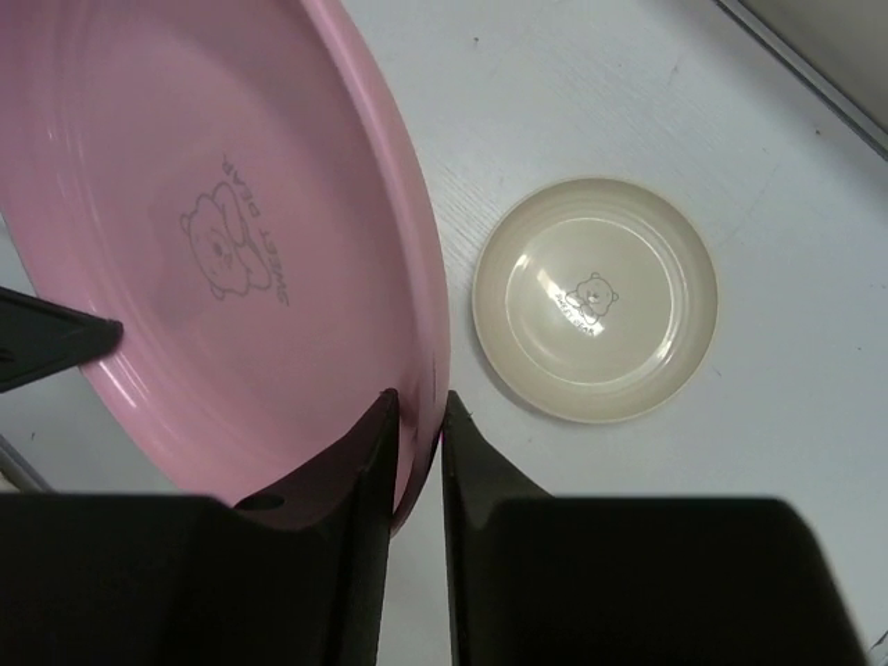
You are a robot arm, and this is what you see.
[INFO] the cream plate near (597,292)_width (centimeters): 19.9
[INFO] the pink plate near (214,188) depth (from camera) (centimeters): 16.9
